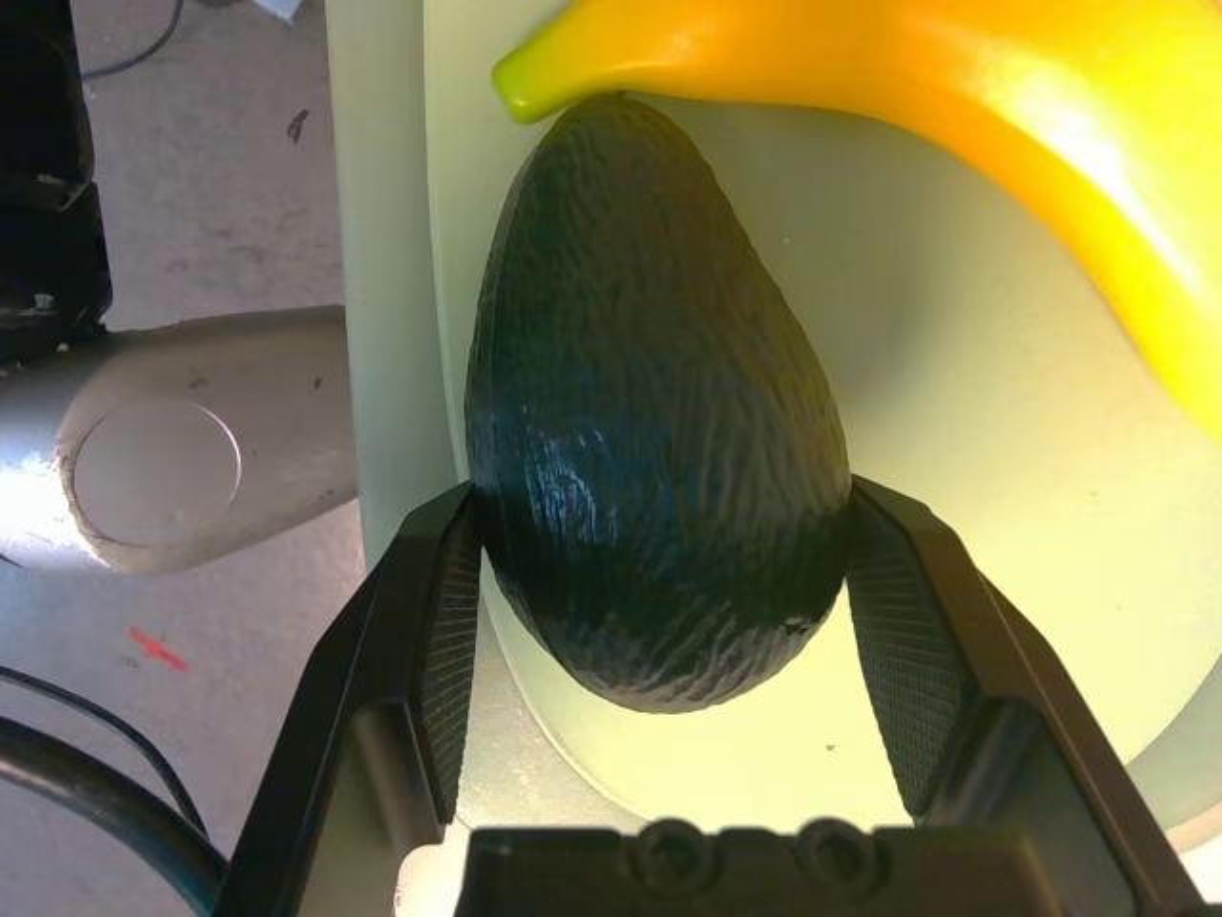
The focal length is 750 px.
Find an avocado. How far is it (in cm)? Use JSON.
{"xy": [659, 457], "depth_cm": 9.3}
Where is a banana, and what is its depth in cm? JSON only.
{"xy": [1083, 104], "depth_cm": 12.3}
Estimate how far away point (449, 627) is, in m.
0.09
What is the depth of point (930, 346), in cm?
14.7
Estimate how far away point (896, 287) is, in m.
0.14
